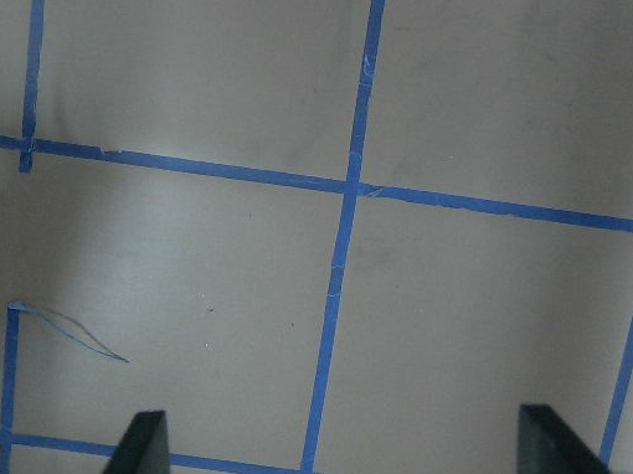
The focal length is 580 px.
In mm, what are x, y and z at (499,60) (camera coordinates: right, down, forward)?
(134, -130, 424)

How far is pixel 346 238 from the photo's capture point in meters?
0.447

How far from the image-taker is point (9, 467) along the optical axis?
1.555ft

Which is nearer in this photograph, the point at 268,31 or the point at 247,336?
the point at 268,31

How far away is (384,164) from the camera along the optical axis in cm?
43.6

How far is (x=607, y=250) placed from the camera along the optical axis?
0.455m

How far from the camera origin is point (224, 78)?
0.420 meters

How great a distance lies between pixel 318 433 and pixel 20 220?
0.289 metres

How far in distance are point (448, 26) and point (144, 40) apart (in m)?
0.222

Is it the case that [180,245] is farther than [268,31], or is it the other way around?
[180,245]

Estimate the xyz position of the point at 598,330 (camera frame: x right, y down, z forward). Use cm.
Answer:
(22.3, 7.4, 46.8)

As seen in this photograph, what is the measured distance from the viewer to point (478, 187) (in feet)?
1.452

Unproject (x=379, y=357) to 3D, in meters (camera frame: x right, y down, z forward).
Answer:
(0.050, 0.096, 0.466)

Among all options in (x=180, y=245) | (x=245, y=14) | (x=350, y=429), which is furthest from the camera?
(x=350, y=429)

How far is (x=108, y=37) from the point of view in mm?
411

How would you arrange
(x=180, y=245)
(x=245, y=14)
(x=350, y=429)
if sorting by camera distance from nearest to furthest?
(x=245, y=14) → (x=180, y=245) → (x=350, y=429)

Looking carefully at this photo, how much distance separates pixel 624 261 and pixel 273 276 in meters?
0.273

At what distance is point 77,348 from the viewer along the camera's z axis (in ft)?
1.496

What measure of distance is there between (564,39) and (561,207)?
0.125 m

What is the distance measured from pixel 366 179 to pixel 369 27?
0.111 meters

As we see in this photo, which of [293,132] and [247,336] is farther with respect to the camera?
[247,336]

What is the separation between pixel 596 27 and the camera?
42.2cm

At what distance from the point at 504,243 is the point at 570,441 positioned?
339mm
